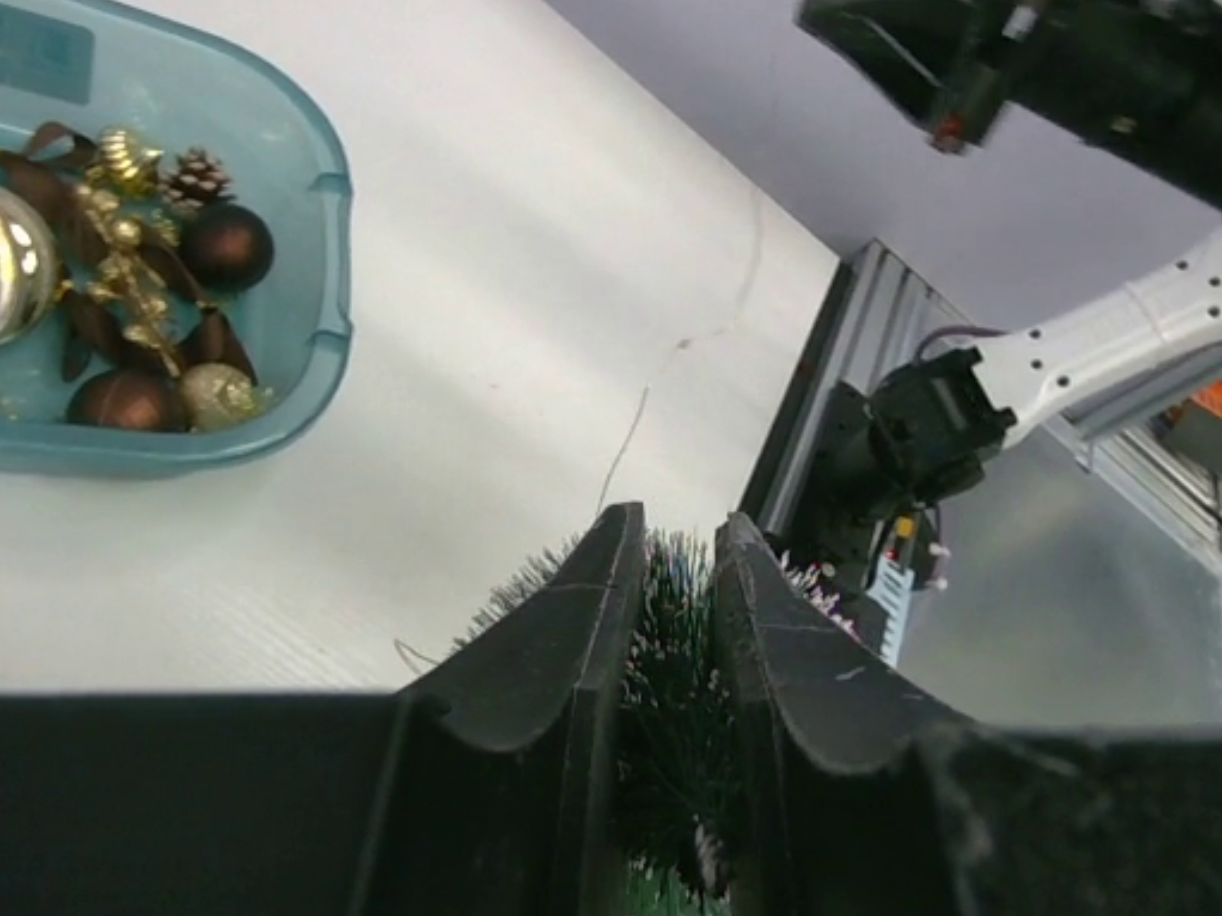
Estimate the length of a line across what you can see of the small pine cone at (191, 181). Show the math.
Real size ≈ 3.5 cm
Edge pixels: (162, 197), (221, 166)
Size in the image = √((221 − 162)² + (197 − 166)²) = 67 px
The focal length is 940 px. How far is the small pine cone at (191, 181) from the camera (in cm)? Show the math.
Depth = focal length × real size / size in the image = 940 × 3.5 / 67 = 49.1 cm
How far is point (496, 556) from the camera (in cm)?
53.0
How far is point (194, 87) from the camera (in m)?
0.495
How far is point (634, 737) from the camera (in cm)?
11.4
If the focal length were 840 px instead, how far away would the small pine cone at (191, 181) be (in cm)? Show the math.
Depth = focal length × real size / size in the image = 840 × 3.5 / 67 = 43.9 cm
